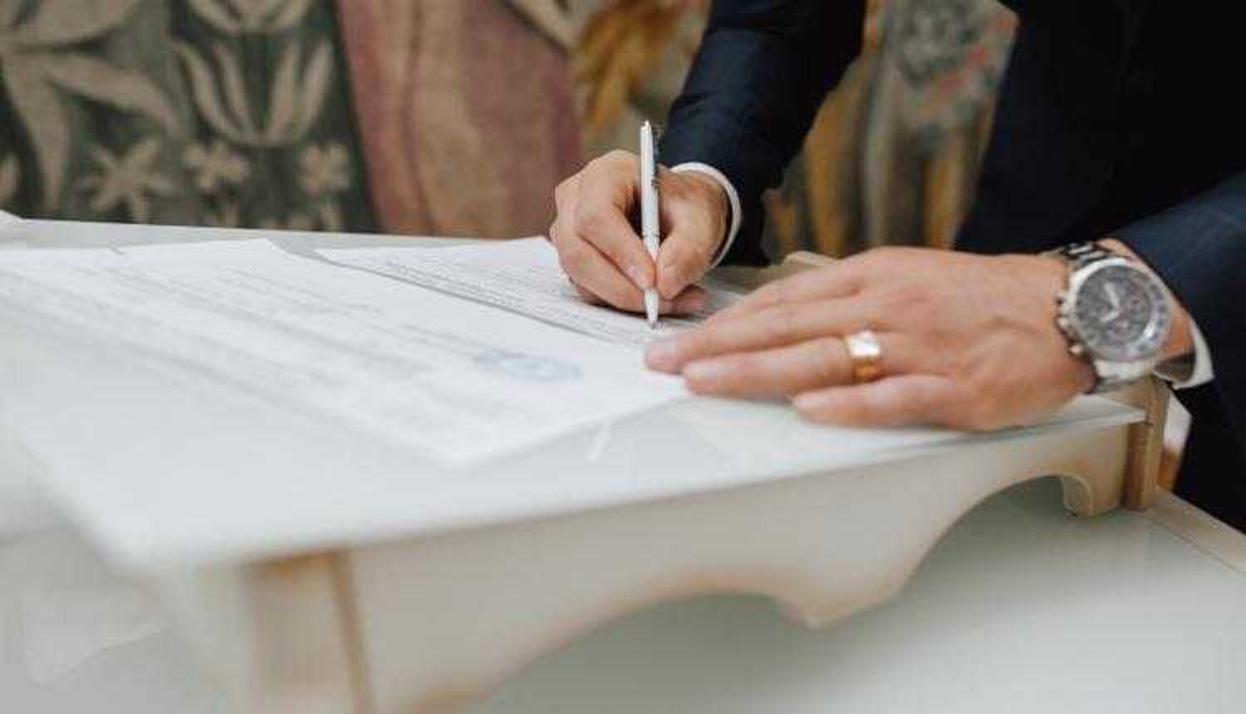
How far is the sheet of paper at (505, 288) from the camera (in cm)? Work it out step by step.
Edges: (318, 251), (740, 296)
Actual size ≈ 31.0 cm
Size in pixels = sqrt((740 - 318)^2 + (296 - 251)^2) = 424 px
Focal length ≈ 870 px
Depth = focal length * actual size / size in pixels = 870 * 31.0 / 424 = 63.6 cm
